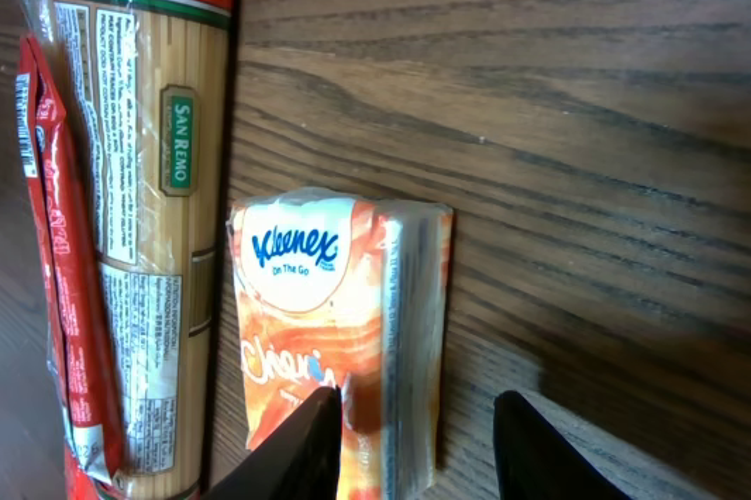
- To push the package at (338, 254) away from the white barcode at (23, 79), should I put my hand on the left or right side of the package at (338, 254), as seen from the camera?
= left
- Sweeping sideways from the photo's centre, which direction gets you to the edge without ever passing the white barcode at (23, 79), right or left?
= right
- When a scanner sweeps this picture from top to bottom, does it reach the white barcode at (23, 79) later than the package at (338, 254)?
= no
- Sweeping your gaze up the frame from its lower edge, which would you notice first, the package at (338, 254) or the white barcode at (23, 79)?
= the package
